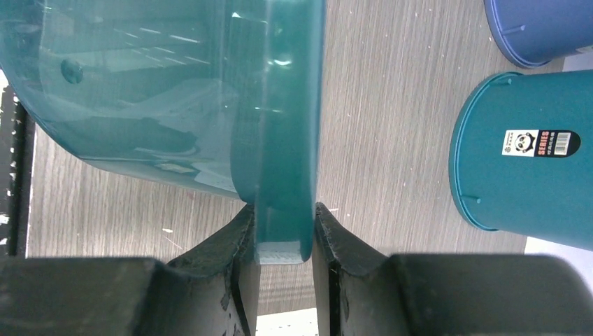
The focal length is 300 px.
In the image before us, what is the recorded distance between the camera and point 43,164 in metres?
0.22

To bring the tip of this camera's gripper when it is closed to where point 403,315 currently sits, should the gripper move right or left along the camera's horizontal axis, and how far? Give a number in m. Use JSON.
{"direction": "right", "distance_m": 0.017}

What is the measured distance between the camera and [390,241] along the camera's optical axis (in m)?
0.39

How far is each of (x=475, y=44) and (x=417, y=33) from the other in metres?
0.11

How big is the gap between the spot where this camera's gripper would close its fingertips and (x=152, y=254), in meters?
0.17

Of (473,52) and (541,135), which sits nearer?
(541,135)

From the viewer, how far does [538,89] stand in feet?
1.16

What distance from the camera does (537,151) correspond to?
33.1 cm

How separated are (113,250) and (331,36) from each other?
283 mm

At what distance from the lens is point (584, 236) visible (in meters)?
0.32

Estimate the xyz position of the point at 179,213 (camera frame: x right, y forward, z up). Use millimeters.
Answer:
(-100, 265, -36)

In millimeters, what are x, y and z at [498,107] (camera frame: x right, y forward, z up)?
(260, 378, 81)

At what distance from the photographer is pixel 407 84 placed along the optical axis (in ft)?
1.19

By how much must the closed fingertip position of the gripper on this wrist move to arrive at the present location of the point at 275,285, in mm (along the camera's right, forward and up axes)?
(-15, 170, -103)

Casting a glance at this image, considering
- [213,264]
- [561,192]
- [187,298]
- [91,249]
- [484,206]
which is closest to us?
[187,298]

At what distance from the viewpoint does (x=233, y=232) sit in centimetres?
10.0

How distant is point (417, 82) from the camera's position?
0.37 metres

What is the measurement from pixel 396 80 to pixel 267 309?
0.29 metres

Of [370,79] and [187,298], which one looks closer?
[187,298]

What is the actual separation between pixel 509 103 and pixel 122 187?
436 mm

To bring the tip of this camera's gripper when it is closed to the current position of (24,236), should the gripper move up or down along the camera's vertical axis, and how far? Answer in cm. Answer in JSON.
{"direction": "down", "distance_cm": 3.0}

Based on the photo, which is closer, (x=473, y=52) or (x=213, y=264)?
(x=213, y=264)

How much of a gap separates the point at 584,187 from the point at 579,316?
0.37 metres

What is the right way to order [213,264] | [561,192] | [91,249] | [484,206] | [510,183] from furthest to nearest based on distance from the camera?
[484,206] → [510,183] → [561,192] → [91,249] → [213,264]

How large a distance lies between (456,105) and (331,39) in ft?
0.70

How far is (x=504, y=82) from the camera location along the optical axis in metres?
0.40

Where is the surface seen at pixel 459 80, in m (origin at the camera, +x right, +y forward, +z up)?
(0.224, 0.404, 0.122)
